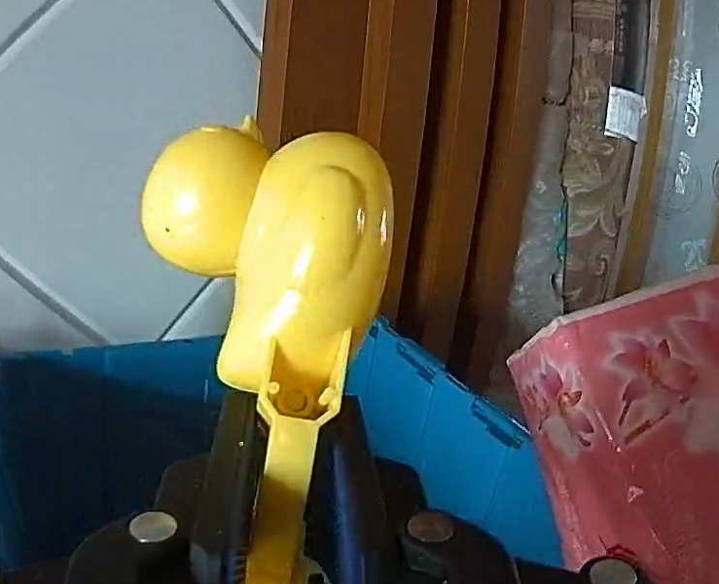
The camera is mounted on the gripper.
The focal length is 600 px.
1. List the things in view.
Yellow duck-shaped toy, black gripper, blue box, pink floral package, brown panels, tiled wall, wrapped patterned material
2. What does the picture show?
A black gripper holds a yellow duck-shaped plastic toy in front of a blue box, with a pink floral package to the right and brown wooden panels behind.
3. What is the depth value of the yellow duck-shaped plastic clamp toy at pixel (x=288, y=235)? Measure in centimetres.
10.2cm
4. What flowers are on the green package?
The package is pink, with pink and white flowers.
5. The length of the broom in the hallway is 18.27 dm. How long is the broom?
The broom is 18.27 dm long.
6. What depth does the camera see the blue crate at pixel (x=54, y=439) at? Measure in centimetres.
49.4cm
